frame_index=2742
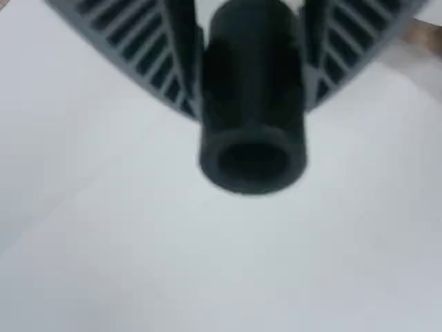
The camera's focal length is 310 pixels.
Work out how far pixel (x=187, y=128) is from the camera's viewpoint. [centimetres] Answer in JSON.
{"result_cm": 23.9}
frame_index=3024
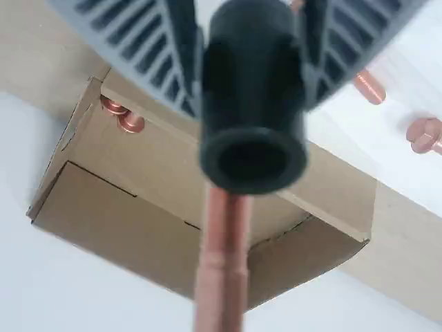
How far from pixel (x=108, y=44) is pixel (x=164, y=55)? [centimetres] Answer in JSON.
{"result_cm": 1.8}
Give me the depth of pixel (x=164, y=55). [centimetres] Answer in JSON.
{"result_cm": 10.6}
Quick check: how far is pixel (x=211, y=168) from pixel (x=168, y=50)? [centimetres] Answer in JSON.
{"result_cm": 4.4}
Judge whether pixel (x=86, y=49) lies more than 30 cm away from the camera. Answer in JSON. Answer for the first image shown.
{"result": false}
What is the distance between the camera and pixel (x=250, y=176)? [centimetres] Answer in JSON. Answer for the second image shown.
{"result_cm": 12.1}
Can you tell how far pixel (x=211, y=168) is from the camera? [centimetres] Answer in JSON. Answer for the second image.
{"result_cm": 11.9}
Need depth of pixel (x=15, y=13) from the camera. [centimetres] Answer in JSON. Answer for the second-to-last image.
{"result_cm": 21.2}
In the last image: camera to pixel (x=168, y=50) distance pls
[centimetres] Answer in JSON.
{"result_cm": 10.5}
